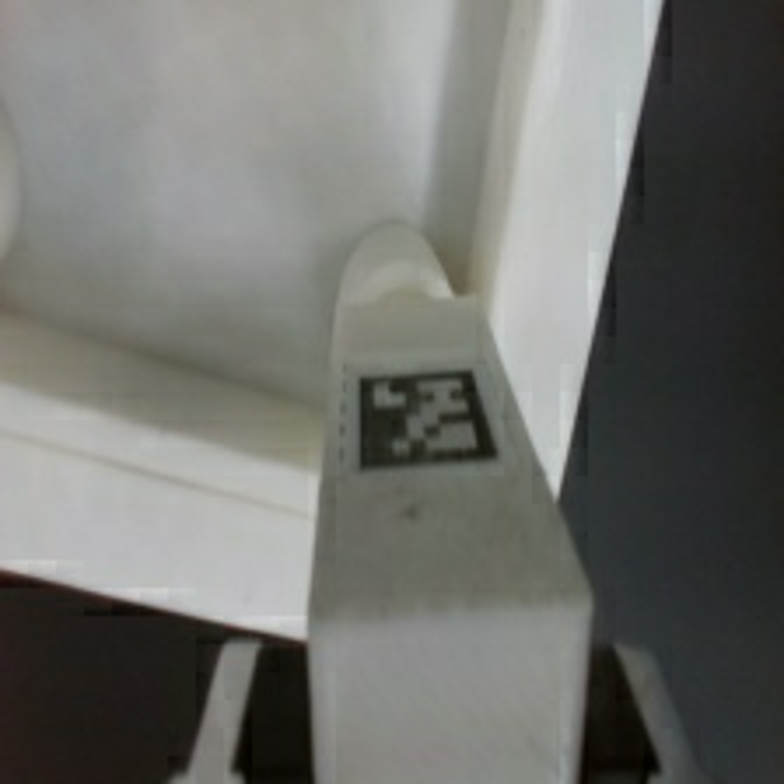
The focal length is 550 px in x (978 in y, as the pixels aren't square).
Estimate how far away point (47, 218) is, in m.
0.141
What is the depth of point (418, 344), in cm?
9.6
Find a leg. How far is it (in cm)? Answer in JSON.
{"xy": [428, 491], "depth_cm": 7.3}
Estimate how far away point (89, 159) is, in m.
0.139
